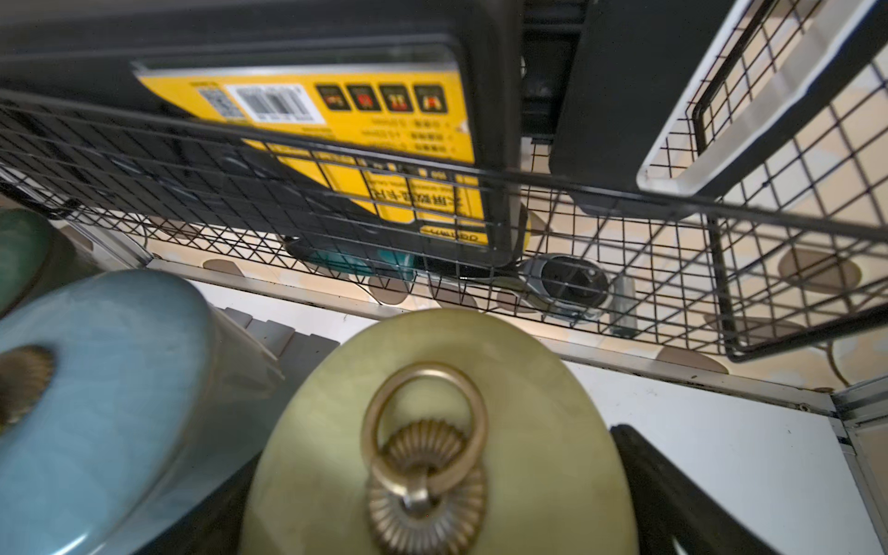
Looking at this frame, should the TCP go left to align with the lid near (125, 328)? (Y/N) Y
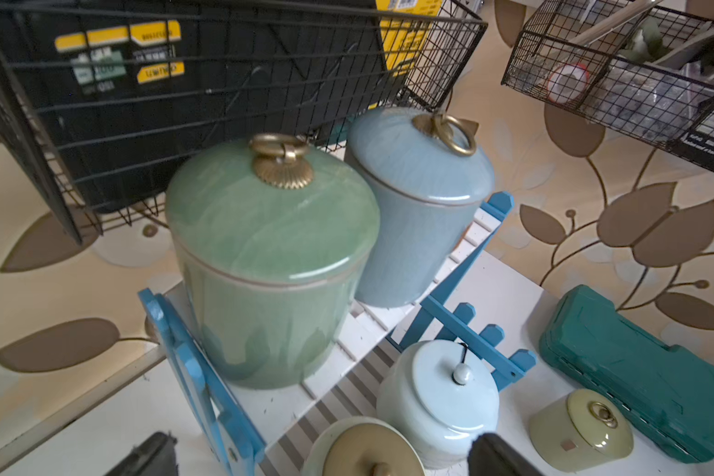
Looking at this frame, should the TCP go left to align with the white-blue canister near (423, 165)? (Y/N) N
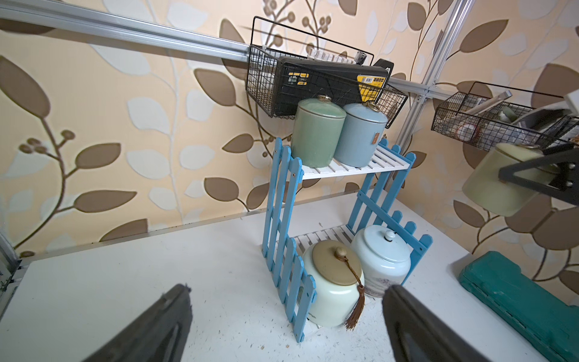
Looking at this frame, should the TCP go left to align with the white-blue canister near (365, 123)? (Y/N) N
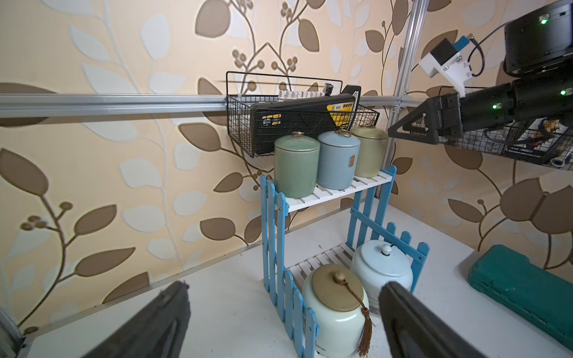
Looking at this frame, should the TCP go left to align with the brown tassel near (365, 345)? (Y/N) N
